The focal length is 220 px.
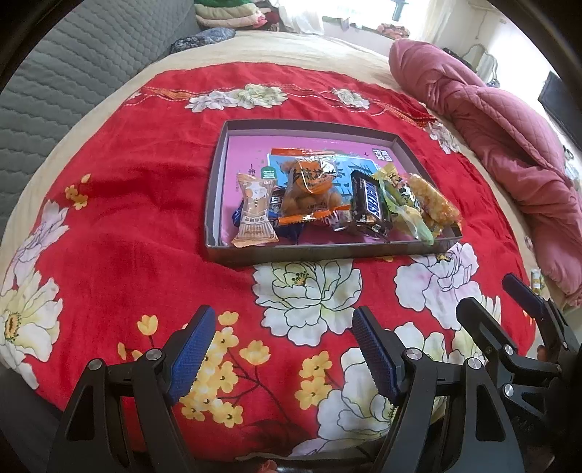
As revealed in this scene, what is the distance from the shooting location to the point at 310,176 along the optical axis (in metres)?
0.200

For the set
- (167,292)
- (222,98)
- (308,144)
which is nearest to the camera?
(167,292)

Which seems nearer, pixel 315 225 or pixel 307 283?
pixel 307 283

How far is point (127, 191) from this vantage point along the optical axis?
23.2 centimetres

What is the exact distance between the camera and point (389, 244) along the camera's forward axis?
20.6 centimetres

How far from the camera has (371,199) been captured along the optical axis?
214 mm

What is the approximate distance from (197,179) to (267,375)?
225 mm

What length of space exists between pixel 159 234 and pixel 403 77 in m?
0.915

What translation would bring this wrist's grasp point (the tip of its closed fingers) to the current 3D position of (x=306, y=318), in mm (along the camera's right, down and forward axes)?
(17, 26, 61)

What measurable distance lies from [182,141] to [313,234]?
23.5 centimetres

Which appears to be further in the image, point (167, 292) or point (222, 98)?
point (222, 98)

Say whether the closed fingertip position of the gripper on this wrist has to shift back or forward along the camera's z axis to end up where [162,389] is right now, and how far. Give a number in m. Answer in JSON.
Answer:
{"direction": "back", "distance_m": 0.075}

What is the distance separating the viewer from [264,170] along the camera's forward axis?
27.8 centimetres

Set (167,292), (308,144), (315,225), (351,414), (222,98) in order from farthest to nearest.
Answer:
(222,98) > (308,144) > (315,225) > (167,292) > (351,414)

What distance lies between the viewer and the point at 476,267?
235mm

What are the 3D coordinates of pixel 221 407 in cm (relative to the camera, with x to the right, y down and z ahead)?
(-4.8, 11.8, 13.2)

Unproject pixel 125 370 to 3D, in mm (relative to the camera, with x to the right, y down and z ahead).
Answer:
(-62, 47, 61)

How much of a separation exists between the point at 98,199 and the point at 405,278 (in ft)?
1.312

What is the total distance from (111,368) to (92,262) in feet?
0.584

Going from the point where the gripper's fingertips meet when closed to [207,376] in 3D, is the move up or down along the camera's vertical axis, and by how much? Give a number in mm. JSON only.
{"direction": "down", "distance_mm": 62}

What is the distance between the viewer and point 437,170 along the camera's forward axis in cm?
34.6

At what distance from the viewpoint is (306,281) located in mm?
208

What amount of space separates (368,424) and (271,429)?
0.085m

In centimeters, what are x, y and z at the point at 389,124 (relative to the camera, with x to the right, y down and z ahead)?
(22.7, -27.5, 40.2)

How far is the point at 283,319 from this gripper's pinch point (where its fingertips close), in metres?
0.062

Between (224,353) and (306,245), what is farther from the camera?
(306,245)

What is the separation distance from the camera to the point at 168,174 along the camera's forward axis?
0.794 ft
